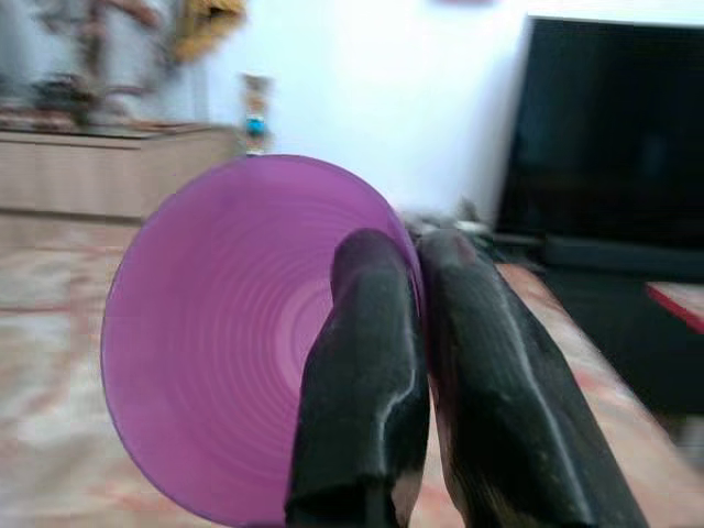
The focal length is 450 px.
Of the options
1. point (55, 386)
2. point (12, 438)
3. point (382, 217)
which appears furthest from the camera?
point (55, 386)

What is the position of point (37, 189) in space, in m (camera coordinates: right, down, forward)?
(-0.654, -0.150, 0.902)

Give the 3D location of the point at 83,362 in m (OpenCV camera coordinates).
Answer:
(-0.271, 0.100, 0.437)

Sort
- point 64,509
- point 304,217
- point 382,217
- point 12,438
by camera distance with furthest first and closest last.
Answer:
point 12,438, point 64,509, point 304,217, point 382,217

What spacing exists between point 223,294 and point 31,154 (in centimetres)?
99.0

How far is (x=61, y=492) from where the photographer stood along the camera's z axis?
0.966 ft

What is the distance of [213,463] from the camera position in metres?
0.102

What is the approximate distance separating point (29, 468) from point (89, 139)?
2.383 feet

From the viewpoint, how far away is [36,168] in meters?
0.885

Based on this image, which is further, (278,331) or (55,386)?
(55,386)

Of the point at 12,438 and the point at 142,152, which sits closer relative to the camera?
the point at 12,438

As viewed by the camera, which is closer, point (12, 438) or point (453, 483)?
point (453, 483)

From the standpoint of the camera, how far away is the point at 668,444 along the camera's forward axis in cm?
38.8

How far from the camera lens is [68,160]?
872mm

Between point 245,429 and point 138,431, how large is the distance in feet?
0.105

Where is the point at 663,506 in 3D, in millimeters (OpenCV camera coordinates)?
(228, 179, 322)

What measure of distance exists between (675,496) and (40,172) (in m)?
1.102

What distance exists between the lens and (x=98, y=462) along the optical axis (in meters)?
0.319

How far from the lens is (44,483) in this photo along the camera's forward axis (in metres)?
0.300

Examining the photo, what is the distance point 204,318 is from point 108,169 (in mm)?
899

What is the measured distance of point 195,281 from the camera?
11.8cm

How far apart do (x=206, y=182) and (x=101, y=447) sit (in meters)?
0.321

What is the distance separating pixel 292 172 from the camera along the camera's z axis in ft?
0.364
